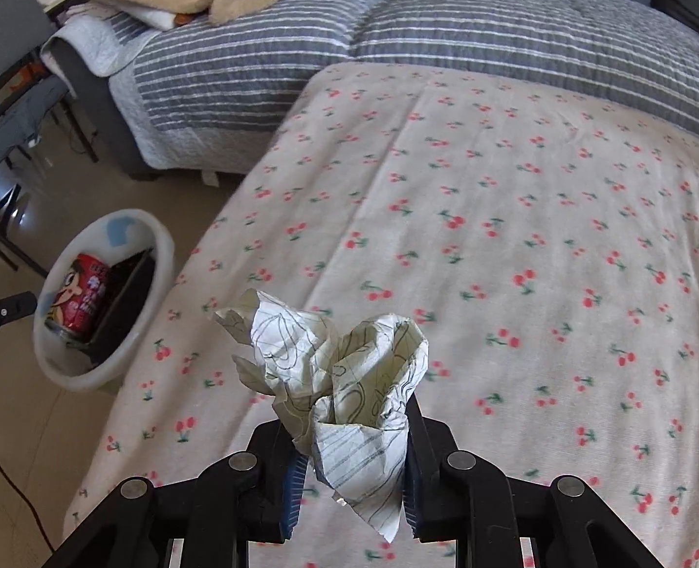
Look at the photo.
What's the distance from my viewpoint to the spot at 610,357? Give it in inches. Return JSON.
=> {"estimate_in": 6.5}
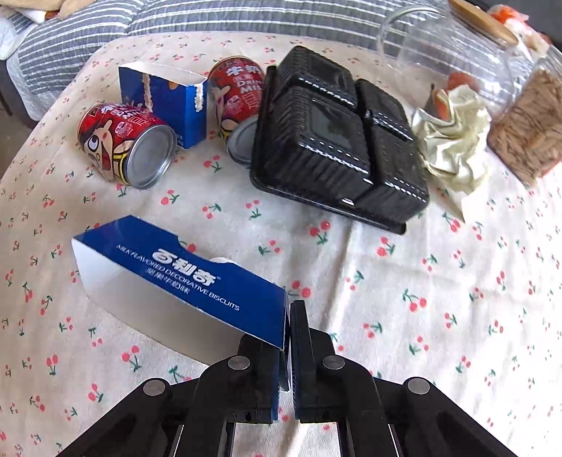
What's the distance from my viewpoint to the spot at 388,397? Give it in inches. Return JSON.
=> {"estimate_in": 2.5}
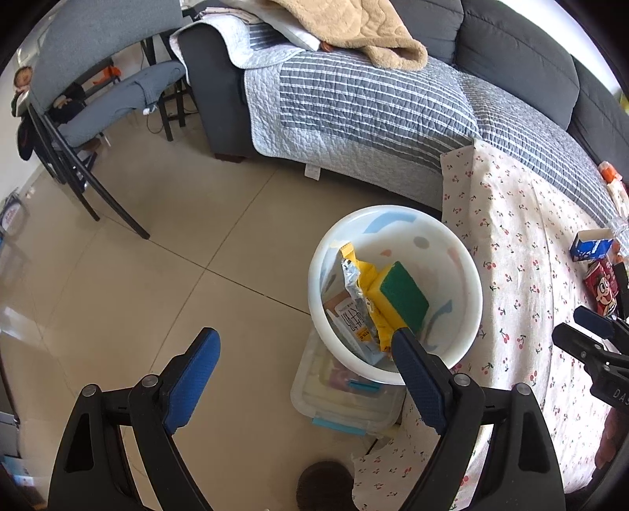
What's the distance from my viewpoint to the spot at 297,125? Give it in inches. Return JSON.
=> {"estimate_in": 20.5}
